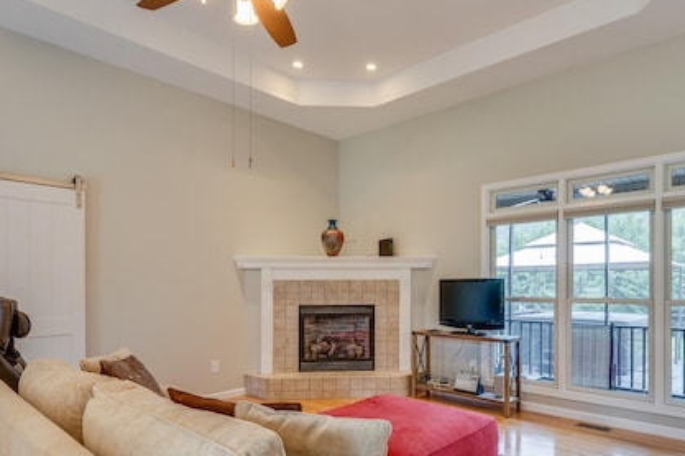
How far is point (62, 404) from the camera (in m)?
1.614
